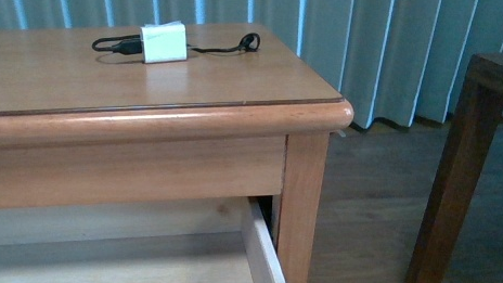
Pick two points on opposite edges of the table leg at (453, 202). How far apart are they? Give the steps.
Actual size ≈ 6.3 cm
Endpoints: (430, 195), (468, 208)
Apparent size = √((468 - 430)² + (208 - 195)²) = 40 px
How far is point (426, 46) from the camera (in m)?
1.451
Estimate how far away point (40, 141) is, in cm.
34.6
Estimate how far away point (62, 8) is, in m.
1.298
